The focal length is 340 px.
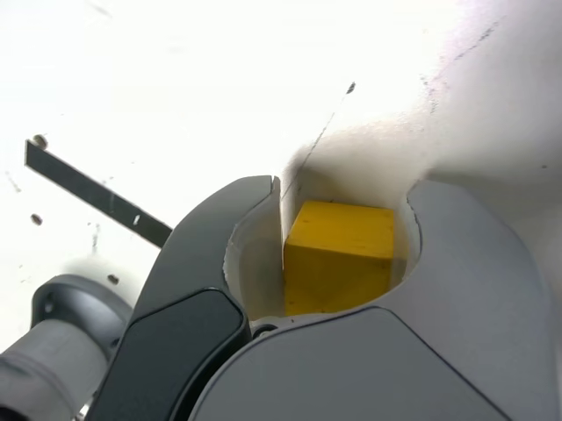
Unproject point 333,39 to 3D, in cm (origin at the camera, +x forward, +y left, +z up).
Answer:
(13.1, -2.1, 6.6)

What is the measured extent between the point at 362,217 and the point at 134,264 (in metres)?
0.156

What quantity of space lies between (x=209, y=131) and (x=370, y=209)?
0.084 metres

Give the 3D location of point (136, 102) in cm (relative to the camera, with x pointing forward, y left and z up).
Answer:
(17.0, 7.1, 5.4)

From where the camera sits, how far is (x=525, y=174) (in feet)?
0.434

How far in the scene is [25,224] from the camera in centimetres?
24.1

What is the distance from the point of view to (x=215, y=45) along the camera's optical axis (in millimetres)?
146

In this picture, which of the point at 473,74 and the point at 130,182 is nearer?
the point at 473,74

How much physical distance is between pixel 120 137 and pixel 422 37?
151 mm

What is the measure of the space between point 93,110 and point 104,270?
0.113m

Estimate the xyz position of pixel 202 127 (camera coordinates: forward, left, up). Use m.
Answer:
(0.165, 0.037, 0.040)

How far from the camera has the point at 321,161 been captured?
0.508 feet

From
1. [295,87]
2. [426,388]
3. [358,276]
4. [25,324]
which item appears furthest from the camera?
[25,324]

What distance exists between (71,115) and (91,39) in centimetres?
4.5

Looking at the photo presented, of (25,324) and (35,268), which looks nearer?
(35,268)

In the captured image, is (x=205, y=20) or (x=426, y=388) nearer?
(x=426, y=388)

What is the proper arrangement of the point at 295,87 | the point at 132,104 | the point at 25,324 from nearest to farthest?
the point at 295,87 < the point at 132,104 < the point at 25,324

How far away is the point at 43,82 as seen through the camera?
0.596ft

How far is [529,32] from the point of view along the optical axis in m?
0.113

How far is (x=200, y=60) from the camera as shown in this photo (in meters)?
0.151

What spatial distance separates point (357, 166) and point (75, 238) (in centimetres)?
19.4

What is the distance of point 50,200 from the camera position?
0.729ft

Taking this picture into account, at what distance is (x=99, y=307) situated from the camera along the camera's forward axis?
23.9 cm
